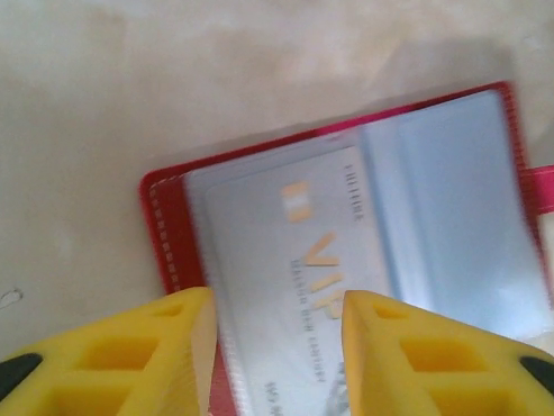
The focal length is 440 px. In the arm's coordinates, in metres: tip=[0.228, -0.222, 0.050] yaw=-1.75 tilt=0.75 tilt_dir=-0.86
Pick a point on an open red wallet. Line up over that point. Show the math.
Open red wallet: pixel (452, 201)
Where the gripper would land: (222, 285)
Offset right in the picture ~ 0.088 m
Offset up in the picture ~ 0.023 m
Picture right, in the arm's axes = (cos(yaw), sin(yaw)) = (cos(-1.75), sin(-1.75)) = (-0.178, -0.984)
Picture up, in the arm's axes = (-sin(yaw), cos(yaw)) = (0.984, -0.178)
Move = offset right * picture right + offset up * picture up = 0.088 * (-0.178, -0.984) + 0.023 * (0.984, -0.178) = (0.007, -0.091) m
Target = tip + move = (0.228, -0.222) + (0.007, -0.091) = (0.235, -0.313) m
Distance to move = sqrt(0.007**2 + (-0.091)**2) = 0.091 m
Lined up before moving (within 0.02 m)? 0.091 >= 0.02, so no
